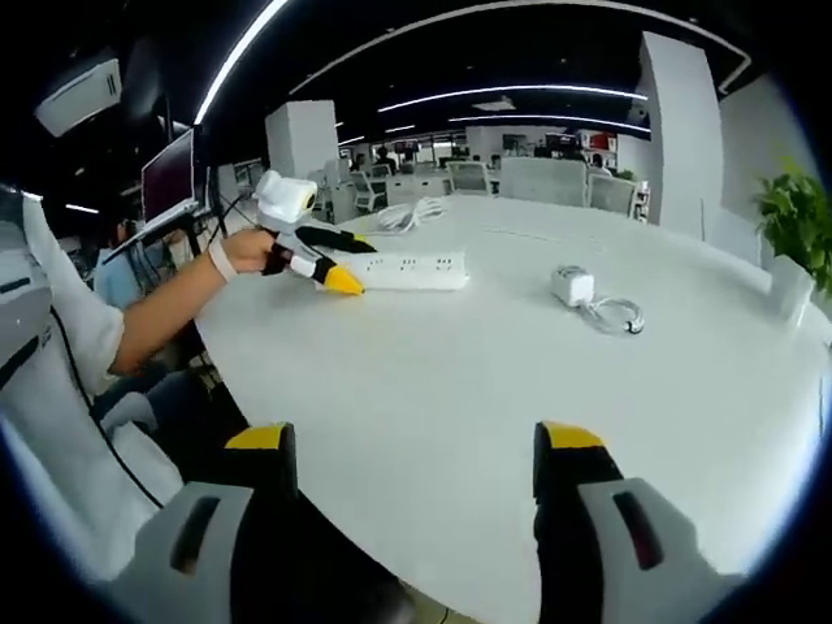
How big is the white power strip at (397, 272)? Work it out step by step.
Actual size ≈ 14.2 cm
Opposite edges: (353, 273), (464, 271)
Apparent size = √((464 - 353)² + (273 - 271)²) = 111 px
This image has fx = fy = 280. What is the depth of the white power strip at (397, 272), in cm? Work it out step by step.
Depth = focal length · actual size / apparent size = 280 · 14.2 / 111 = 35.8 cm
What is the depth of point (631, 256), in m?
0.404
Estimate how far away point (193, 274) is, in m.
0.294
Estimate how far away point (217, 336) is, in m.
0.281
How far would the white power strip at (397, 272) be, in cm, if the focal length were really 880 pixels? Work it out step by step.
Depth = focal length · actual size / apparent size = 880 · 14.2 / 111 = 112.6 cm
